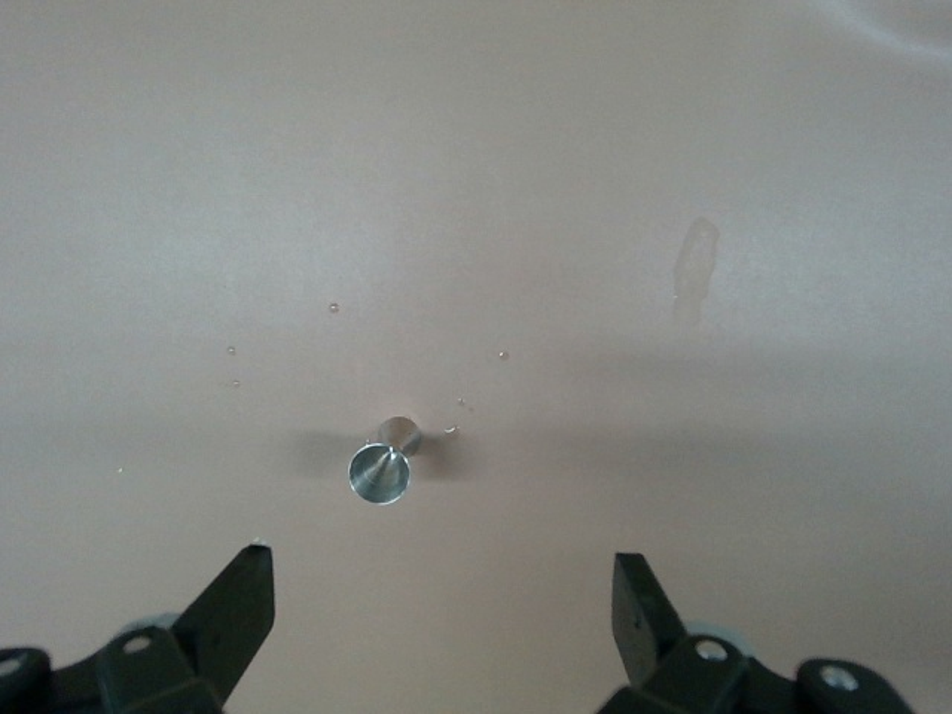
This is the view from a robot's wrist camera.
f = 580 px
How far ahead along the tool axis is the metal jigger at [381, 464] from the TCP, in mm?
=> 285 mm
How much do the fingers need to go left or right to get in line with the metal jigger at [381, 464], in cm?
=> Left: 6.8 cm
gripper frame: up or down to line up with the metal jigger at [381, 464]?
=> Down
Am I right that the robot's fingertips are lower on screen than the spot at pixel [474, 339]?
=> Yes
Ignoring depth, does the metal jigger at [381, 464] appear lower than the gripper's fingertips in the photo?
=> No
